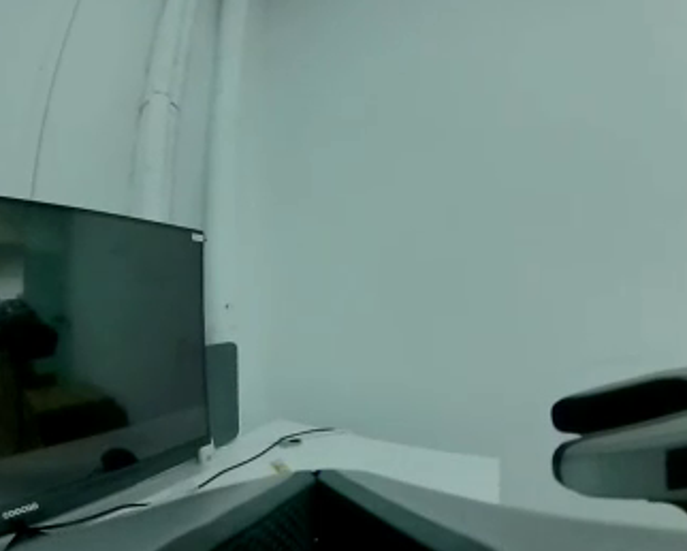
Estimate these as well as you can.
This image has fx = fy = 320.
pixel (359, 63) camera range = 89.1 centimetres
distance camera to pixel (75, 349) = 30.1 centimetres
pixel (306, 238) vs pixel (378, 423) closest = Pixel (378, 423)
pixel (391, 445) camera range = 72.3 centimetres
